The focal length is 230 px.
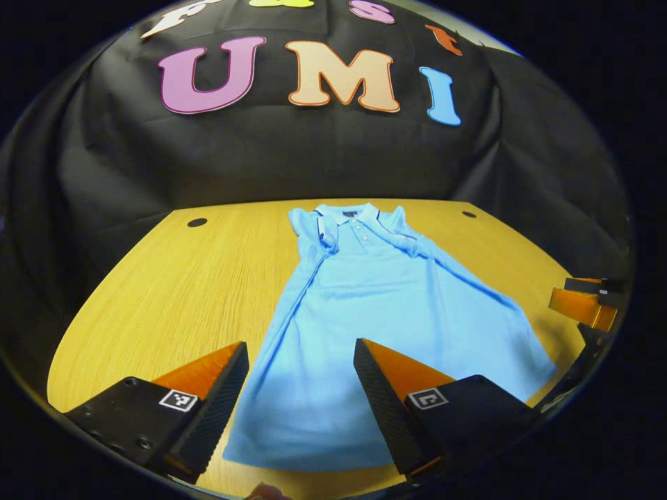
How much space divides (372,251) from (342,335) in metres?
0.194

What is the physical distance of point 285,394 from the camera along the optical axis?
0.533 ft

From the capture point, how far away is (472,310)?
266 millimetres

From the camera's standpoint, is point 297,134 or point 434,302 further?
point 297,134

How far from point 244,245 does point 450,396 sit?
1.302 ft

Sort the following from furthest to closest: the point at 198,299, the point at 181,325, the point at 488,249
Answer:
the point at 488,249 > the point at 198,299 > the point at 181,325

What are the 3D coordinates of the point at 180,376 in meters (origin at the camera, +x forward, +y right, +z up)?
(0.072, -0.072, -0.072)

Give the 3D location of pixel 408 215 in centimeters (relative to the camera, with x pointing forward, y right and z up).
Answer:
(56.1, 20.0, 10.2)

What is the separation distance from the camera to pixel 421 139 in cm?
59.5

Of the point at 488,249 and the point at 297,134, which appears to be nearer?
the point at 488,249

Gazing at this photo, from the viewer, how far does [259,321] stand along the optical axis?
0.238 metres

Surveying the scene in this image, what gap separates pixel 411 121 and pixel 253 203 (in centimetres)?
57.1

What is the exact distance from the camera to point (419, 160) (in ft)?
2.077

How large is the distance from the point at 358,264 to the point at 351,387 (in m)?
0.216

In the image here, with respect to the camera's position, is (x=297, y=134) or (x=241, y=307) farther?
(x=297, y=134)

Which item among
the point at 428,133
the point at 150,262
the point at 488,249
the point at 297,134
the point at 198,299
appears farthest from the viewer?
the point at 428,133

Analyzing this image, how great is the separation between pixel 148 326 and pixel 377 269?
34.5 cm

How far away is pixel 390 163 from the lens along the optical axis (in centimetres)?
61.7

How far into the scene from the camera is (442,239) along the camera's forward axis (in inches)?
17.84

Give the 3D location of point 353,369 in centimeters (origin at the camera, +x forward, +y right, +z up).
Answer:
(19.3, 2.5, -13.5)

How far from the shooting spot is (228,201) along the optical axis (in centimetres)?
56.5

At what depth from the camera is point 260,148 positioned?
0.503m

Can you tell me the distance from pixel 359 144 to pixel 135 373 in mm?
721
